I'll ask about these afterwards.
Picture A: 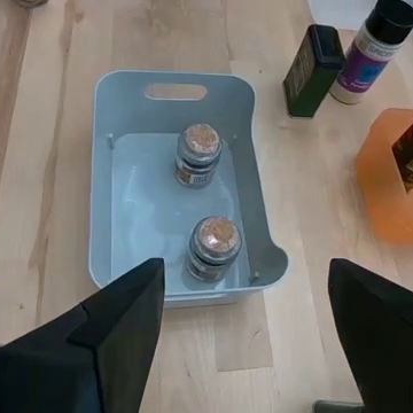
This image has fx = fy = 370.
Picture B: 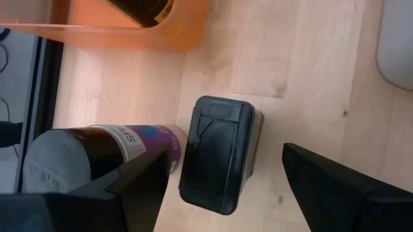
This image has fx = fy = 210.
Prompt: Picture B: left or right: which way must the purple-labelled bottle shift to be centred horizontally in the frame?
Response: right

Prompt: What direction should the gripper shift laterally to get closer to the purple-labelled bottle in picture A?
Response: right

